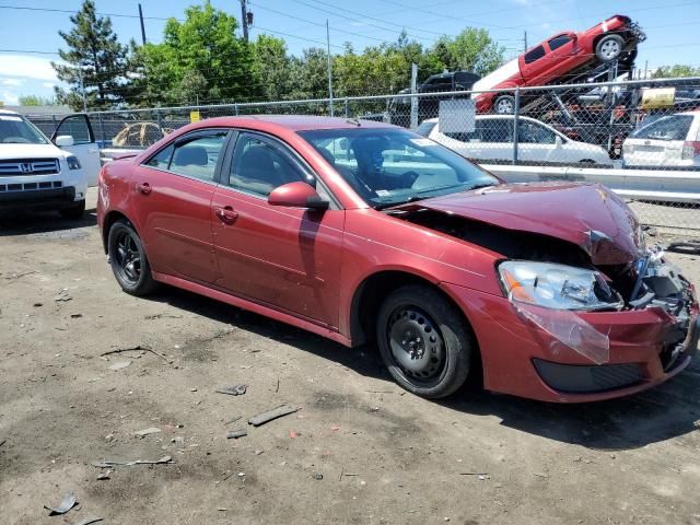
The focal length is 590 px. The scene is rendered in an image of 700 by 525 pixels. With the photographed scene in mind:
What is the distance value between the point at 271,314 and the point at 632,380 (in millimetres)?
2299

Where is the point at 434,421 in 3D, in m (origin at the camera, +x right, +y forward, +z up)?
(0.47, 3.27, -0.88)

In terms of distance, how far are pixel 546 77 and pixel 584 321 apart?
61.1 feet

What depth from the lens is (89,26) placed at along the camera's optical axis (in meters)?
54.2

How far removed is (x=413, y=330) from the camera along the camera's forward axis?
3439 millimetres

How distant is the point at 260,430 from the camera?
321 cm

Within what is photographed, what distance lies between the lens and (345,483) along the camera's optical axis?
2727 millimetres

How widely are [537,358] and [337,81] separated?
169 ft

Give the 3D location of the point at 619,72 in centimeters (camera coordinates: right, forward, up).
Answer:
(863, 1898, 608)

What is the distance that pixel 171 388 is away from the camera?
372 cm

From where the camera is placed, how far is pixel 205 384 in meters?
3.77

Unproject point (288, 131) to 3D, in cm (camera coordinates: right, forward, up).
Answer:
(-43, 412, 91)

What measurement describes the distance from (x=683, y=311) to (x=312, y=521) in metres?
2.28

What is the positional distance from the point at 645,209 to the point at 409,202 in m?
6.85

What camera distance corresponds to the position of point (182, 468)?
2855 millimetres

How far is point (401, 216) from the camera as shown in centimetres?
351

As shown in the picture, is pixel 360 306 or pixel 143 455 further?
pixel 360 306

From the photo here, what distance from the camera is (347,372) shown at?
393 centimetres

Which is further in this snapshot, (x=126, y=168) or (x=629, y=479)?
(x=126, y=168)

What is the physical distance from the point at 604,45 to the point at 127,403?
18.8m

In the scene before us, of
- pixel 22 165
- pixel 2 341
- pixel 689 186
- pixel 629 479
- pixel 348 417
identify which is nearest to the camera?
pixel 629 479

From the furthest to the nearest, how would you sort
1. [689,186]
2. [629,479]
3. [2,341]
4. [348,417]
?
1. [689,186]
2. [2,341]
3. [348,417]
4. [629,479]

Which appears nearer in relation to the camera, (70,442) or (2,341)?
(70,442)
